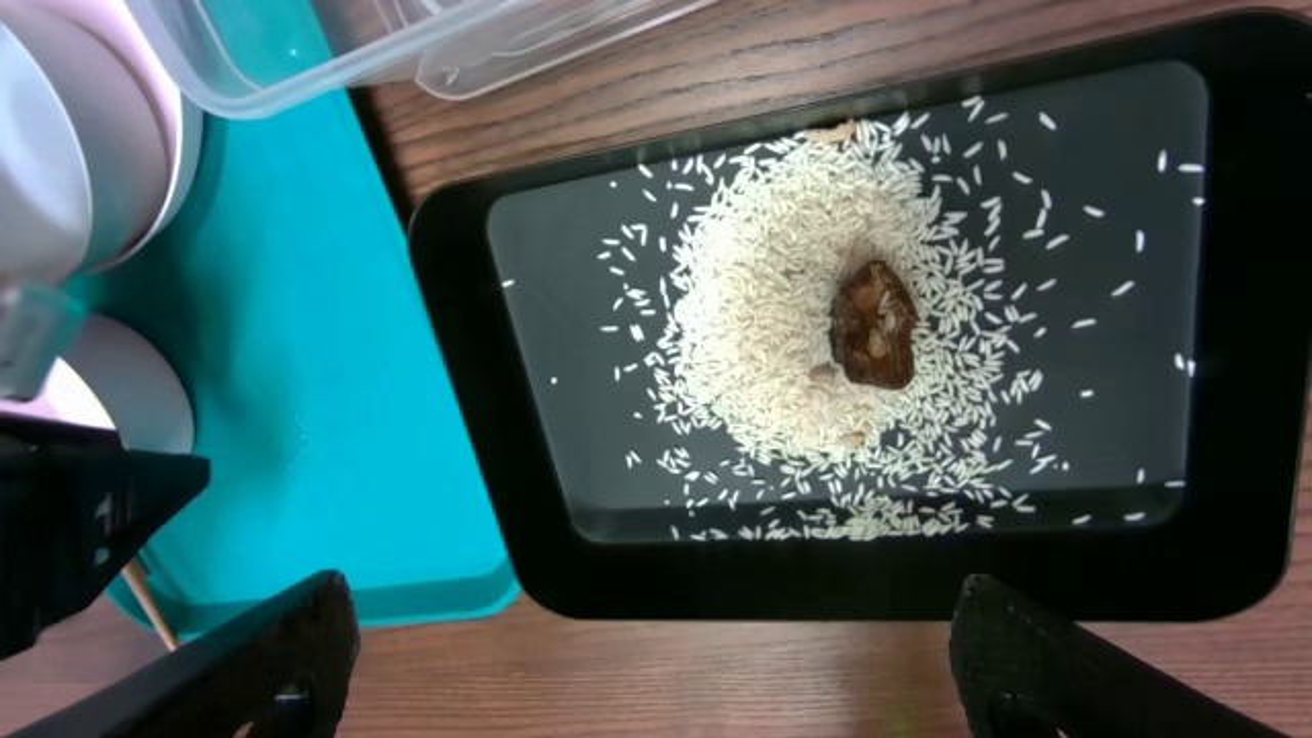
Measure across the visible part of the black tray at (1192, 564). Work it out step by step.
Actual size ≈ 27.3 cm
Edge pixels: (485, 474), (1296, 299)
Size in the image = sqrt((1296 - 485)^2 + (474 - 299)^2) = 830 px
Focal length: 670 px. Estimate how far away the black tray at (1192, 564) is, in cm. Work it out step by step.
Depth = focal length * actual size / size in the image = 670 * 27.3 / 830 = 22.0 cm
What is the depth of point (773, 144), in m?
0.232
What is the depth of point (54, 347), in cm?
24.0
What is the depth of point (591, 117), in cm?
24.6
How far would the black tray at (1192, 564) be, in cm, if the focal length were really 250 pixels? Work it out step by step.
Depth = focal length * actual size / size in the image = 250 * 27.3 / 830 = 8.2 cm
